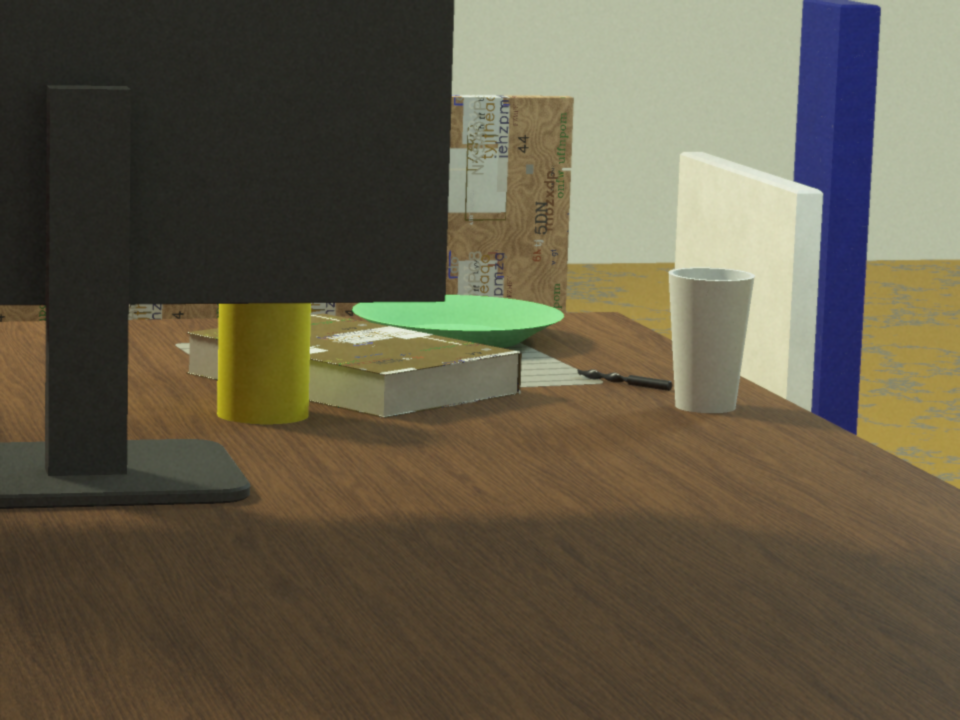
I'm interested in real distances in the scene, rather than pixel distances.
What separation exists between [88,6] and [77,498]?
0.338m

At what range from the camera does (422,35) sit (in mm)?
2027

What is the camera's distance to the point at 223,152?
200.8cm

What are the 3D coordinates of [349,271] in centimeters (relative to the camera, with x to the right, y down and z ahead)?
(-9.3, -6.3, 204.6)

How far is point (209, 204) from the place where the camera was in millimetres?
2013

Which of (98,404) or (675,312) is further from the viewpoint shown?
(675,312)

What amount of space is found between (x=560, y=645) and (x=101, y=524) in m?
0.392

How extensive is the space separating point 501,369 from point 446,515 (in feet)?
1.402

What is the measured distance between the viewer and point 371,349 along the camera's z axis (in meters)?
2.375

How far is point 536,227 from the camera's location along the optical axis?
9.819 feet

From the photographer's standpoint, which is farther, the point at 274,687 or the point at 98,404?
the point at 98,404

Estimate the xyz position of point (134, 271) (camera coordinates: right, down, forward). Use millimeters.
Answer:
(-243, -62, 2009)

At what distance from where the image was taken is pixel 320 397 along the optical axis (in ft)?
7.628

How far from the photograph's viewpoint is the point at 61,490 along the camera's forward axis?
6.407ft

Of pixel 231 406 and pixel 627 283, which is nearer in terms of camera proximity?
pixel 231 406

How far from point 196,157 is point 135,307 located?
90.2cm

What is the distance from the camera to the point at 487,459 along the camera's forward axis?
213.9cm
